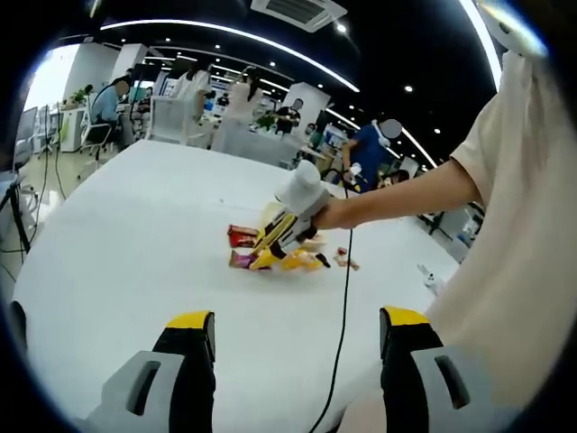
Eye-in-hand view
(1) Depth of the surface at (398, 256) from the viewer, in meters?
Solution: 0.736
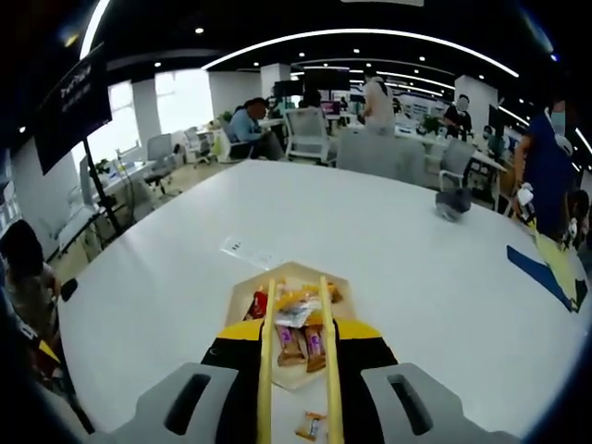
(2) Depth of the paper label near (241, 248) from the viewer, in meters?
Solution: 0.437
